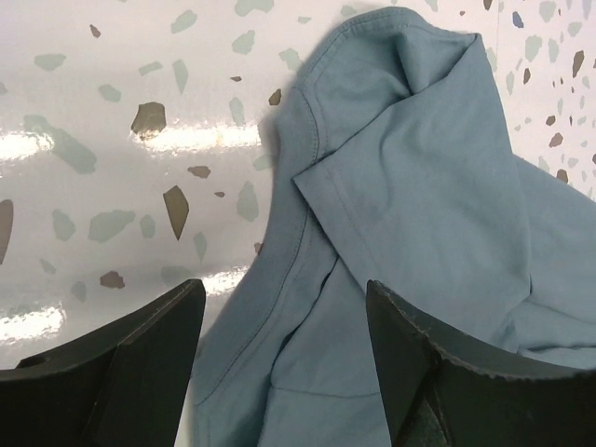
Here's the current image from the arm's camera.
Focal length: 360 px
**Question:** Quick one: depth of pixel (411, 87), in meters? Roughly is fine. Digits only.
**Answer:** 0.23

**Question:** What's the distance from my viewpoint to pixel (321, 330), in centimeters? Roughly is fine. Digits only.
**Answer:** 24

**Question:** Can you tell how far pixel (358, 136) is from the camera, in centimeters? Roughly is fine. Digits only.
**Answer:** 22

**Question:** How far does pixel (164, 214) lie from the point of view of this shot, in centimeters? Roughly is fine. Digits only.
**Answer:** 18

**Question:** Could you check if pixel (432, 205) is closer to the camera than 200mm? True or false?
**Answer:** False

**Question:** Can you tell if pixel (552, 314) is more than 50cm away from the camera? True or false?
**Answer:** False

